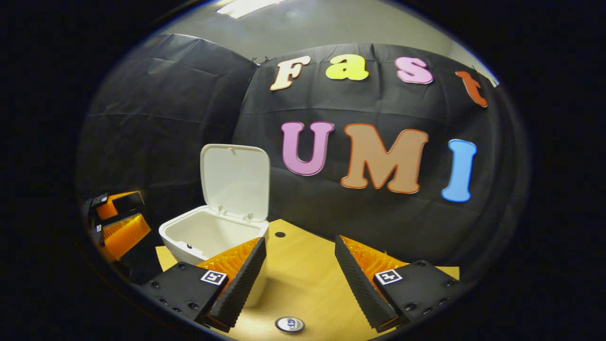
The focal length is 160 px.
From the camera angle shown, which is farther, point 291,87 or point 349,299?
point 291,87

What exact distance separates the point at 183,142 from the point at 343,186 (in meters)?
1.015

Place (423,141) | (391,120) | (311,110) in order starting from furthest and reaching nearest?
(311,110), (391,120), (423,141)

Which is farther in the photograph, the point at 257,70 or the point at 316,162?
the point at 257,70

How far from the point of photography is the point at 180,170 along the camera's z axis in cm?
81.0

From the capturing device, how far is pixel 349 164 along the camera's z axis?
2.300 feet

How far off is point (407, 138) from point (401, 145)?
5.4 centimetres

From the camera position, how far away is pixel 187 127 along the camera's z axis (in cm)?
75.7

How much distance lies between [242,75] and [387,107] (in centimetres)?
109.1

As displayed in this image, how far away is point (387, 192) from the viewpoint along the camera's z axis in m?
0.614

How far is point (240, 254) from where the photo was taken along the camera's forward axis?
114 mm

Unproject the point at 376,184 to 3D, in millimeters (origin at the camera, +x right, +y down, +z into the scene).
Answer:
(354, -6, 640)

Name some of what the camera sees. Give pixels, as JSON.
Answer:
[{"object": "pop can", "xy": [289, 324]}, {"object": "desktop garbage bin", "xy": [208, 234]}]

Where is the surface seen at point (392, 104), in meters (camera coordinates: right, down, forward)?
(0.456, -0.441, 0.549)

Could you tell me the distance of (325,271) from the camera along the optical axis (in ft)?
1.663

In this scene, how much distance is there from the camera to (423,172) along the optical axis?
516 mm

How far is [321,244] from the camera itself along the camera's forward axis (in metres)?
0.714

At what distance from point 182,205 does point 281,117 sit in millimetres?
960
